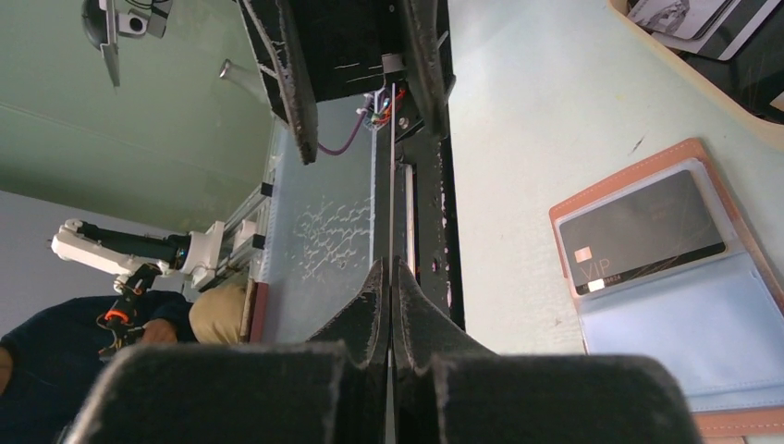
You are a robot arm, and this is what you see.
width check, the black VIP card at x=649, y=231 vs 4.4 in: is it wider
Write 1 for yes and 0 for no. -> 0
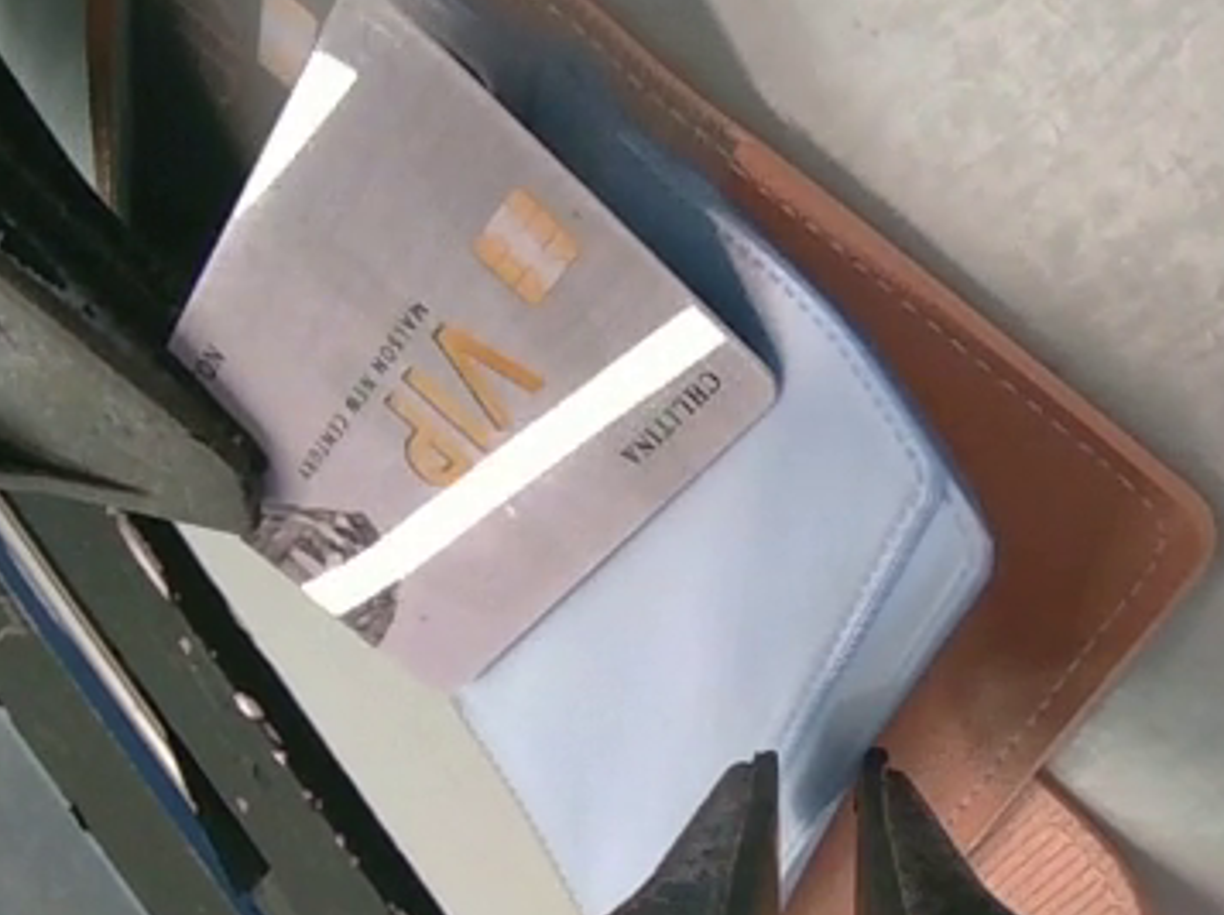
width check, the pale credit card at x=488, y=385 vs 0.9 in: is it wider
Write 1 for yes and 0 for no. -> 1
